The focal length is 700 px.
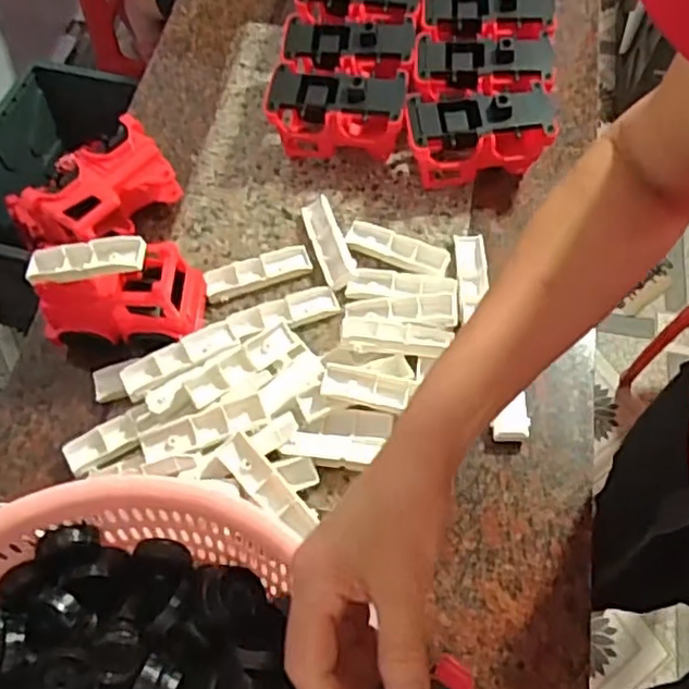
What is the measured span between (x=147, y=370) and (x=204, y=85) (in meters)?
0.41

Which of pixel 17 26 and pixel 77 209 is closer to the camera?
pixel 77 209

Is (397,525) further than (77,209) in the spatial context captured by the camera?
No

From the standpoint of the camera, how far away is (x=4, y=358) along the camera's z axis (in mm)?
1429

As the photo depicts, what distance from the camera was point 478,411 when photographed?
35.3 cm

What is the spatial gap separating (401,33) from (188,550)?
1.949ft

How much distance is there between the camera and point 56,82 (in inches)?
53.77

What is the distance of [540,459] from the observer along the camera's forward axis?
65.9cm

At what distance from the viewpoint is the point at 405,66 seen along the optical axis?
766 mm

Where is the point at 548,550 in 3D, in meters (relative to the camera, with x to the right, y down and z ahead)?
(0.178, 0.179, 0.624)

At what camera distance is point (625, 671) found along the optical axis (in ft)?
3.82

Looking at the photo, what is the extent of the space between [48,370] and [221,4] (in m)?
0.57

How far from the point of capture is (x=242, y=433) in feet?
2.12

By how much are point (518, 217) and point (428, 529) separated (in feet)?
1.72

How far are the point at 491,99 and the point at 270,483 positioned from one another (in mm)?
451

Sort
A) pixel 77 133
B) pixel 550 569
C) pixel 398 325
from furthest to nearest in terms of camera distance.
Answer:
pixel 77 133 > pixel 398 325 > pixel 550 569

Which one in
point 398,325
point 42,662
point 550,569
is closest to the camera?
point 42,662

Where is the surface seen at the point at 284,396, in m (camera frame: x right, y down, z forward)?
(-0.056, 0.048, 0.665)

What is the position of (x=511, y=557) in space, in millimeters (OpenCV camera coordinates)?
(145, 185, 622)

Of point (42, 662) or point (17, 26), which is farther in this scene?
point (17, 26)

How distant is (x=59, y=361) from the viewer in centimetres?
73.4

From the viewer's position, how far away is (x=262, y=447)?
0.64 m

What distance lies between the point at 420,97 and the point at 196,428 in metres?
0.44
